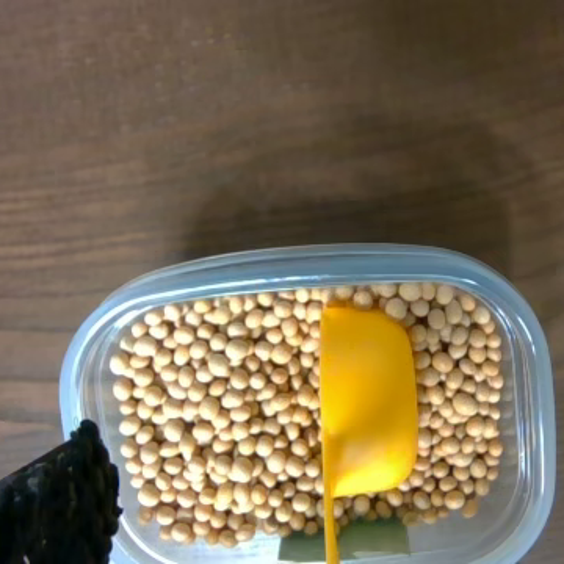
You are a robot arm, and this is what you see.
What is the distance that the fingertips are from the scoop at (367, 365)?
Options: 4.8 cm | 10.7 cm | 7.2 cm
7.2 cm
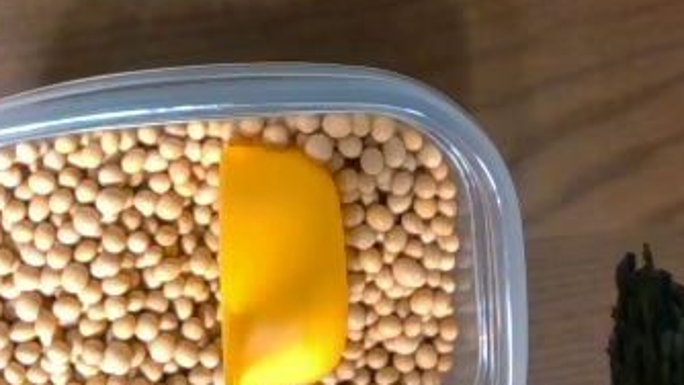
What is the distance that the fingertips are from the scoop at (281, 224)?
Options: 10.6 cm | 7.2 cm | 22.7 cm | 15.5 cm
7.2 cm
